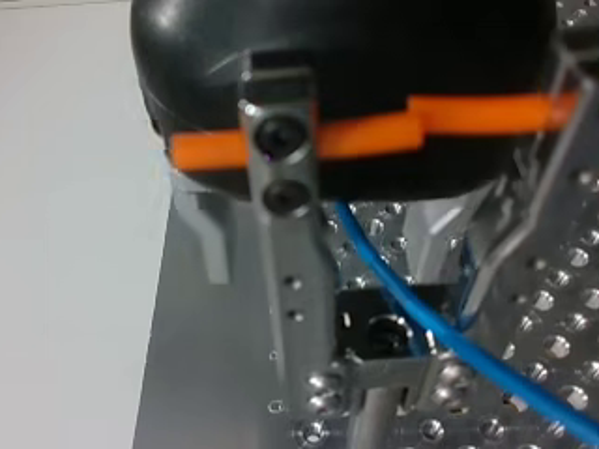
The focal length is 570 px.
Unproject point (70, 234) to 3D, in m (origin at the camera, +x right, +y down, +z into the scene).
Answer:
(-0.106, 0.005, 0.259)

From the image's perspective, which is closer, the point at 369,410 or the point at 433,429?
the point at 369,410

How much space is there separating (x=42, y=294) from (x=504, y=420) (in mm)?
187

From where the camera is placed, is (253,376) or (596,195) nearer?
(253,376)

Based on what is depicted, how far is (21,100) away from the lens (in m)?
0.331

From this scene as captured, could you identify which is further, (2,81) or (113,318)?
(2,81)

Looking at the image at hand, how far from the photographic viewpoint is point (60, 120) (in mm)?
317

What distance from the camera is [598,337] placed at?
8.41 inches

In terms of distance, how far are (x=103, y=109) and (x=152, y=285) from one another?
5.25 inches

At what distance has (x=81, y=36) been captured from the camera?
36.7 centimetres

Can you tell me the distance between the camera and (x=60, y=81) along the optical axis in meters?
0.340

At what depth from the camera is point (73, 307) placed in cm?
23.2

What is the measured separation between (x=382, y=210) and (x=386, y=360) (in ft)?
0.593

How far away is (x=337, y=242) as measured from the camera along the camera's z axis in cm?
24.6

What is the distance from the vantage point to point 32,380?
21.1 centimetres

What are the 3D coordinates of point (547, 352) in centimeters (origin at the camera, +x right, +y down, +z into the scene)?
(9.1, 4.7, 21.0)
